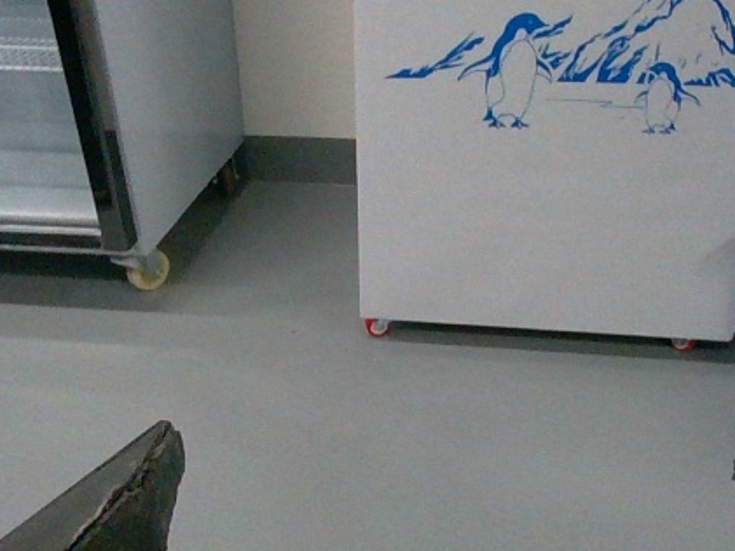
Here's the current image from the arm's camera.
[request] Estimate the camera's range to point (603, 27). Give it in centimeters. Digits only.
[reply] 72.1
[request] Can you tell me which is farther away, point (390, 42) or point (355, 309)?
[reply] point (355, 309)
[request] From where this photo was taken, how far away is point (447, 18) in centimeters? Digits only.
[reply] 74.3
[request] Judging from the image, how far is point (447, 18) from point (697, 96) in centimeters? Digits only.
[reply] 28.1
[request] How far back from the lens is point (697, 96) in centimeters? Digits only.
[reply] 74.0
